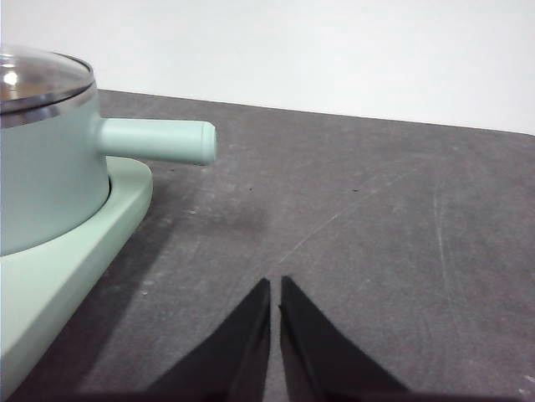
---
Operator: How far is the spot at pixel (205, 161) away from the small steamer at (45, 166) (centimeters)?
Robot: 9.9 centimeters
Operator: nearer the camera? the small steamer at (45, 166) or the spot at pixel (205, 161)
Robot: the small steamer at (45, 166)
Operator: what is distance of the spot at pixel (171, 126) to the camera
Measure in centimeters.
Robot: 26.9 centimeters
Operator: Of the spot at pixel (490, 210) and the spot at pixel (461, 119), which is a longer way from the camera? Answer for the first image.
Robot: the spot at pixel (461, 119)
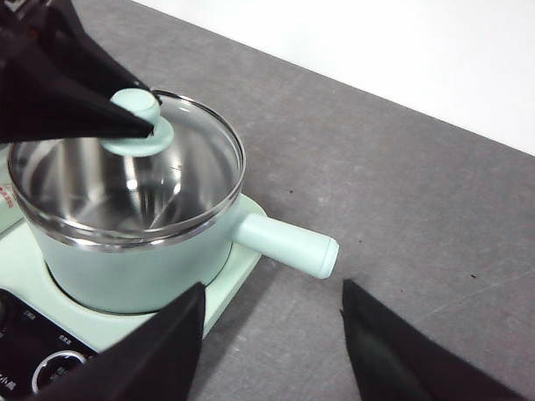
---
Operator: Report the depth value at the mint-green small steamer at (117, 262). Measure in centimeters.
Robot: 24.9 centimeters
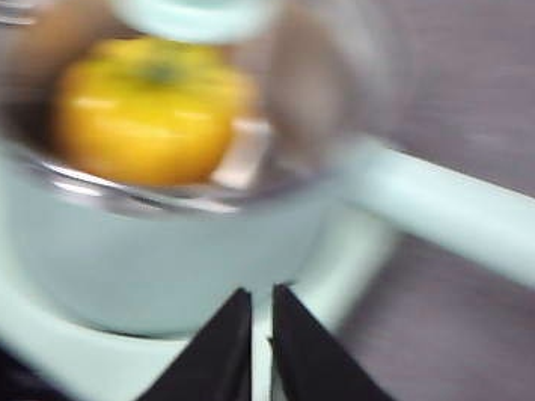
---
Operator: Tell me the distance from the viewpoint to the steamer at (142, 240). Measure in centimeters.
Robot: 21.6 centimeters
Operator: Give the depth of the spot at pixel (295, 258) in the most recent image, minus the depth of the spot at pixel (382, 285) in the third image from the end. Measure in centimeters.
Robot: -6.1 centimeters
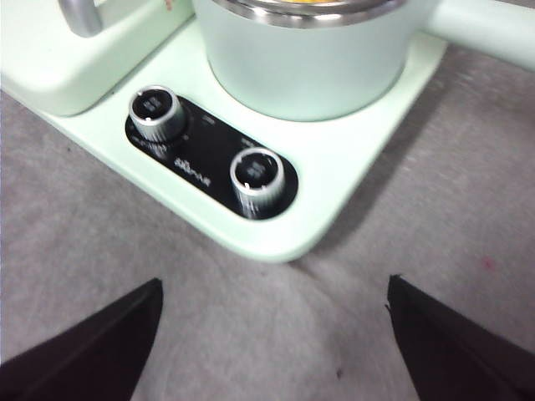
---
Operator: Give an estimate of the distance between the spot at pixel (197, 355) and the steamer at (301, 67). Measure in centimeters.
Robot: 19.7 centimeters
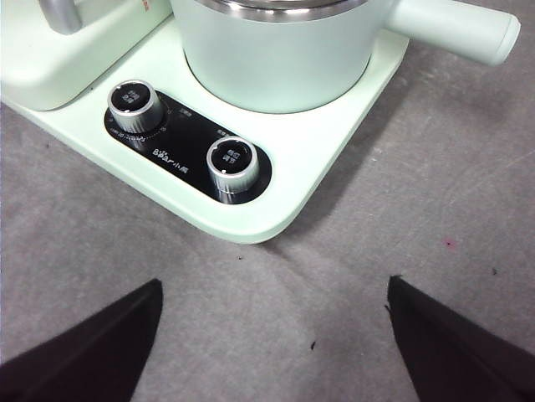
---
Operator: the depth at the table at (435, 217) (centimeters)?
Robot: 30.8 centimeters
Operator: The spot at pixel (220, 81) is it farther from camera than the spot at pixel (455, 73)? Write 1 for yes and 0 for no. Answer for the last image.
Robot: 0
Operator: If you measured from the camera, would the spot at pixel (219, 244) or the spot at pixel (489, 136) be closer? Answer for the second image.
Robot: the spot at pixel (219, 244)
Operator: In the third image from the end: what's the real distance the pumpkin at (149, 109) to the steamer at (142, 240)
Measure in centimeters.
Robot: 7.0 centimeters
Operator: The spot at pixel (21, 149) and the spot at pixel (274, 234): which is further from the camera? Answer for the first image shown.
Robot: the spot at pixel (274, 234)
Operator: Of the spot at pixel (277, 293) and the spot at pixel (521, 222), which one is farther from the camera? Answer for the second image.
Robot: the spot at pixel (521, 222)
